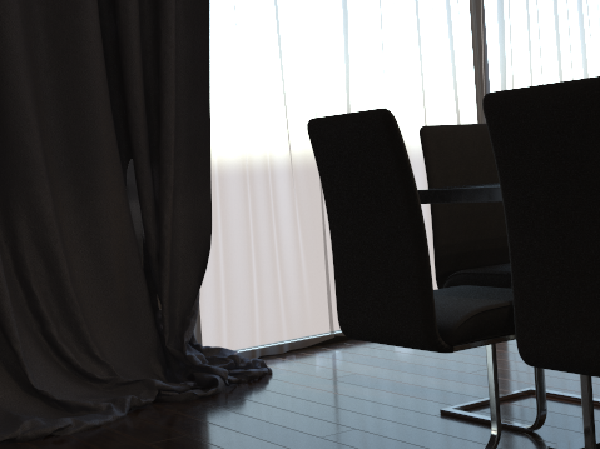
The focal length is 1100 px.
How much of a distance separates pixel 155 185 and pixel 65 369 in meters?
0.86

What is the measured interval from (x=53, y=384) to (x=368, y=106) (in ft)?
6.96

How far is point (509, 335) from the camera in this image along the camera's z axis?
2.61 meters

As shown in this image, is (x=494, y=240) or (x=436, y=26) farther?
(x=436, y=26)

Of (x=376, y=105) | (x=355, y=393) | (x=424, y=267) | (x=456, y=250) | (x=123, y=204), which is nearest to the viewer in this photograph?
(x=424, y=267)

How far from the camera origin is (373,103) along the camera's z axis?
5.54 metres

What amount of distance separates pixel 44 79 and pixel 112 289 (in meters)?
0.86

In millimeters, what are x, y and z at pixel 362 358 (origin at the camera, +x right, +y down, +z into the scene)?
(279, 591, 4930)

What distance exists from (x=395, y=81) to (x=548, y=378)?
206 cm

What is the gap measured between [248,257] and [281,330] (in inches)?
15.4

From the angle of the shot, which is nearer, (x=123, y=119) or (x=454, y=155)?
(x=454, y=155)

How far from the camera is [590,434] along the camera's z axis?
9.00 feet

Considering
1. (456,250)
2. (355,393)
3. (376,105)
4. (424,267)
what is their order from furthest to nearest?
(376,105) → (355,393) → (456,250) → (424,267)

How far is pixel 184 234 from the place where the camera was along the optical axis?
4.82m

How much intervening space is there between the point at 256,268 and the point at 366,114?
8.91 ft

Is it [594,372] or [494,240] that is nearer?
[594,372]

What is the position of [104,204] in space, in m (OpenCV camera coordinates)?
(-0.76, -0.08, 4.55)

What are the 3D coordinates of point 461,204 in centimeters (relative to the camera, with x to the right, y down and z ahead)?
(54, -7, 367)

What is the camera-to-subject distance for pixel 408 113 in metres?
5.70

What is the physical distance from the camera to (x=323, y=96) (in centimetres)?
540

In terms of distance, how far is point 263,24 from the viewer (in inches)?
204

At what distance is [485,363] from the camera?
4514 mm

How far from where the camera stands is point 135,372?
460 centimetres
